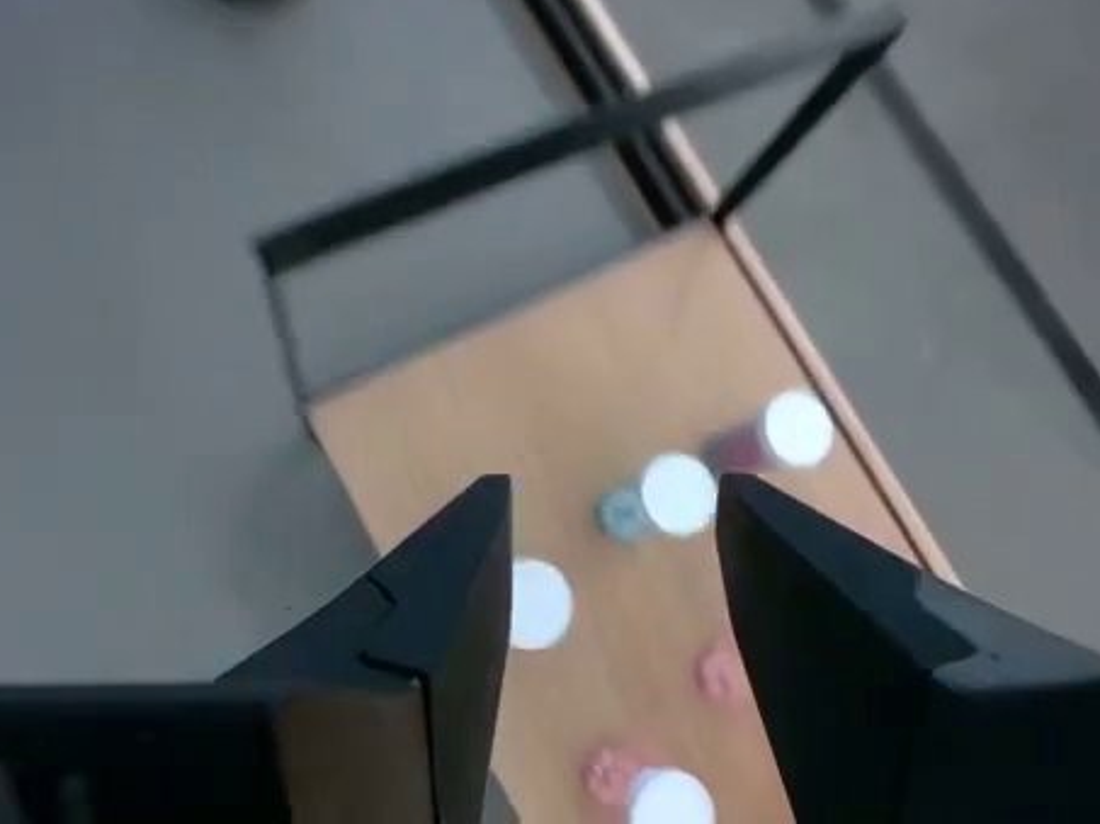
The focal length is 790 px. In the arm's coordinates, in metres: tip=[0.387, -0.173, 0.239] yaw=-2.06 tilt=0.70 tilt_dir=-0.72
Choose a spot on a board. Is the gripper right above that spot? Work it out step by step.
Board: at (518, 412)
Going straight down, the gripper lands at: (476, 602)
Gap right in the image ~ 0.009 m
Gap up in the image ~ 0.072 m
Image right, in the arm's axes = (cos(yaw), sin(yaw)) = (cos(-2.06), sin(-2.06)) = (-0.470, -0.883)
Image up, in the arm's axes = (-sin(yaw), cos(yaw)) = (0.883, -0.470)
Move = gap right * image right + gap up * image up = 0.009 * (-0.470, -0.883) + 0.072 * (0.883, -0.470) = (0.059, -0.042) m
Goal = tip + move = (0.387, -0.173) + (0.059, -0.042) = (0.446, -0.215) m
Length of the move = sqrt(0.059**2 + (-0.042)**2) = 0.072 m
Lined up (within 0.02 m)? 0.072 >= 0.02, so no
